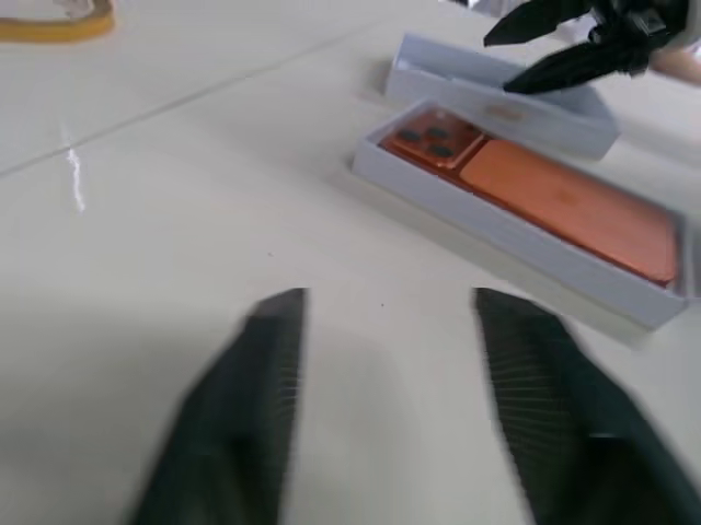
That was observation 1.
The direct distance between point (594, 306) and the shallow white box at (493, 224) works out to 6 cm.
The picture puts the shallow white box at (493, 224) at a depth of 21 cm.
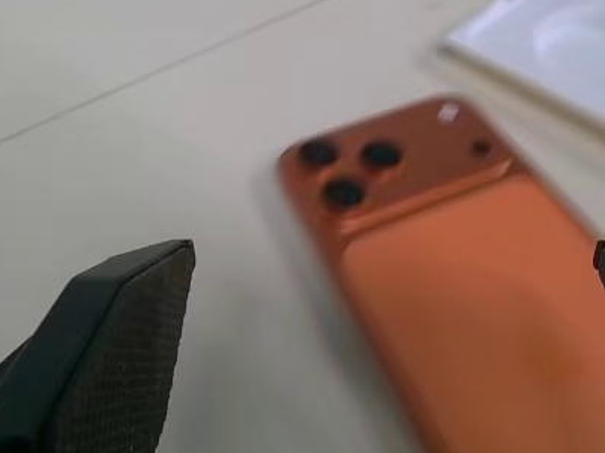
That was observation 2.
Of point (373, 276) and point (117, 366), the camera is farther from point (373, 276).
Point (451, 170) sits 18 cm from the camera.
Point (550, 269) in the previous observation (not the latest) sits 21 cm from the camera.
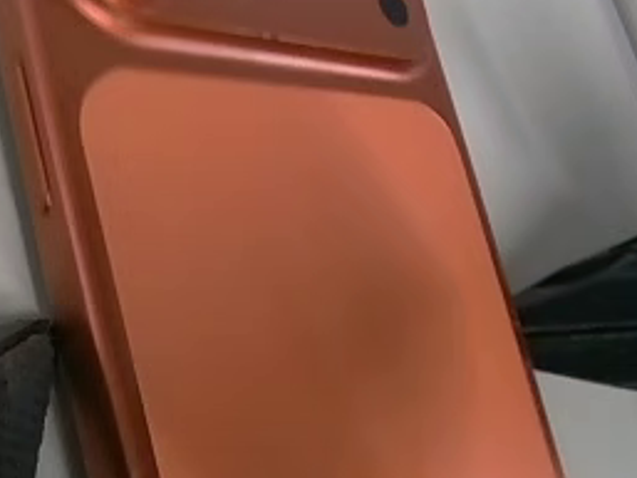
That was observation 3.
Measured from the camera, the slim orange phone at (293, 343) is 11 cm away.
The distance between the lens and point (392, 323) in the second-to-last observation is 15 cm.
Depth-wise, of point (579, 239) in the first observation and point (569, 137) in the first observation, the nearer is point (579, 239) in the first observation.
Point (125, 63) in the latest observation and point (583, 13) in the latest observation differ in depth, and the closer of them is point (125, 63) in the latest observation.
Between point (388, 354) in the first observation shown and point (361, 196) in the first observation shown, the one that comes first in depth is point (388, 354) in the first observation shown.
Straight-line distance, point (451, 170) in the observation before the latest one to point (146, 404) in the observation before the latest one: 13 cm.
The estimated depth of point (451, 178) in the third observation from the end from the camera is 22 cm.
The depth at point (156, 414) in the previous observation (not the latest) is 9 cm.
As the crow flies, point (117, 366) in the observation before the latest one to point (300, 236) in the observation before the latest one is 12 cm.
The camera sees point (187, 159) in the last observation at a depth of 11 cm.
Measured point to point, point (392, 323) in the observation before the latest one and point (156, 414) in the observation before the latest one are 8 cm apart.
